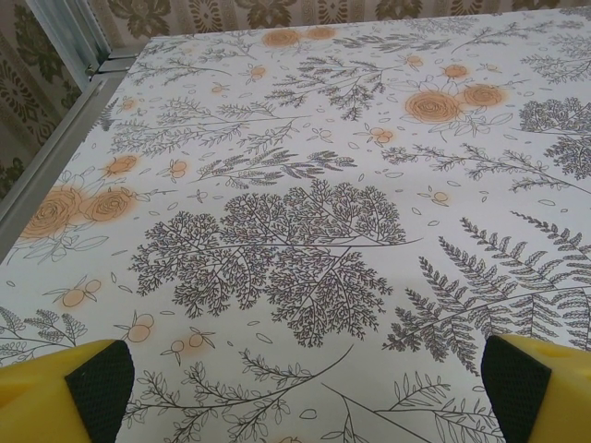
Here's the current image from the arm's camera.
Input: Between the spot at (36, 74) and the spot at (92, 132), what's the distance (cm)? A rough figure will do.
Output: roughly 14 centimeters
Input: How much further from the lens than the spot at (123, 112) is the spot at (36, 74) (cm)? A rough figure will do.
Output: roughly 5 centimeters
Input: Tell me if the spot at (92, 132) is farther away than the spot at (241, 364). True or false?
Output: true
